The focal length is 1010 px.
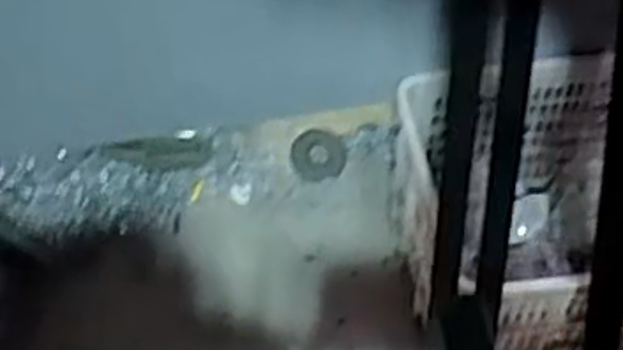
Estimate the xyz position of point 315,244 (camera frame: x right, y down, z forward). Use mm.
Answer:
(6, 113, 1633)

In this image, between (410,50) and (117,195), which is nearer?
(410,50)

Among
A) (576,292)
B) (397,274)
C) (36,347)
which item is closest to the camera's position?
(576,292)

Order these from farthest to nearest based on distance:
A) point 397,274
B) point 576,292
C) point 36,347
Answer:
1. point 397,274
2. point 36,347
3. point 576,292

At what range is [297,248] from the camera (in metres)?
1.632

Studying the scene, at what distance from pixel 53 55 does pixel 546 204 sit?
0.747m

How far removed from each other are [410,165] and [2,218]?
2.322 ft

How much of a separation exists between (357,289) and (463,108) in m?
0.333

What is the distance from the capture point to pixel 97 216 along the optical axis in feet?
5.367

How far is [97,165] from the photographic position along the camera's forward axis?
1.603 meters

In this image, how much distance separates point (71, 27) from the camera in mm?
1396

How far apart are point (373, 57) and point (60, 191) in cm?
55.4

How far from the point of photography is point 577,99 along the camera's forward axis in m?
1.490

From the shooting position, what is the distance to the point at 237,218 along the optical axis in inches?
64.46

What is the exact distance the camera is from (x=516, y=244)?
4.877ft

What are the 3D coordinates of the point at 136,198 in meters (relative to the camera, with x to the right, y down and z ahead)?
(-0.284, 0.039, 1.640)

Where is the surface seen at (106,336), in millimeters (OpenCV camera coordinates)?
(-288, 227, 1423)

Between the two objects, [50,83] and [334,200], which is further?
[334,200]

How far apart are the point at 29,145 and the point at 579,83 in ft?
2.714

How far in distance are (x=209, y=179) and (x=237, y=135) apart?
8.6cm

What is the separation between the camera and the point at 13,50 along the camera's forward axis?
1.412 meters

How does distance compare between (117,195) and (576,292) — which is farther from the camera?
(117,195)

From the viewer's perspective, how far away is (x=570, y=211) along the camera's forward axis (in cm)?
151.6
